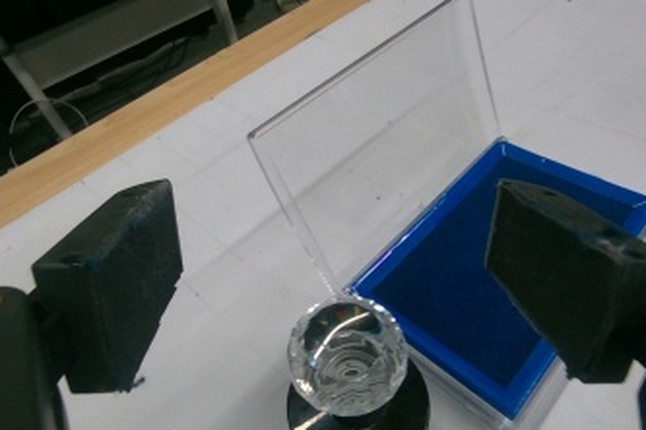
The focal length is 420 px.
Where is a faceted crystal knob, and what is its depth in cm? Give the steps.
Position in the image: (348, 349)
Opposite edges: (347, 297), (347, 415)
Size in the image = 415 - 297 = 118 px
Real size ≈ 3.2 cm
Distance from the camera = focal length * real size / size in the image = 420 * 3.2 / 118 = 11.4 cm
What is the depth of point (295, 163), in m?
0.173
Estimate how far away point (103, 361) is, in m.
0.072
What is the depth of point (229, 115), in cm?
32.8
